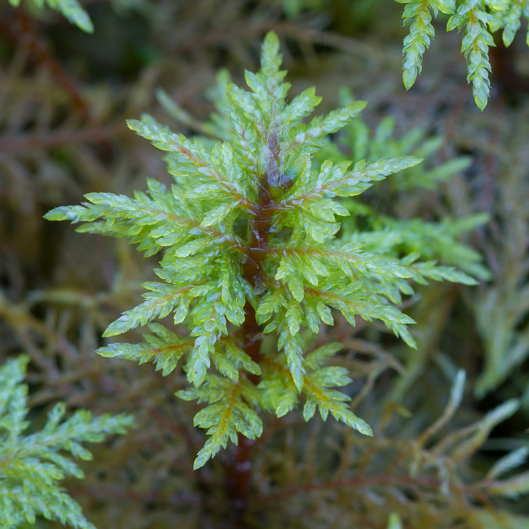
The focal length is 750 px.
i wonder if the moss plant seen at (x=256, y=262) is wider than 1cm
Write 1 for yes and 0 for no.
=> 1
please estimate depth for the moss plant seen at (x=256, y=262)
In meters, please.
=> 0.047
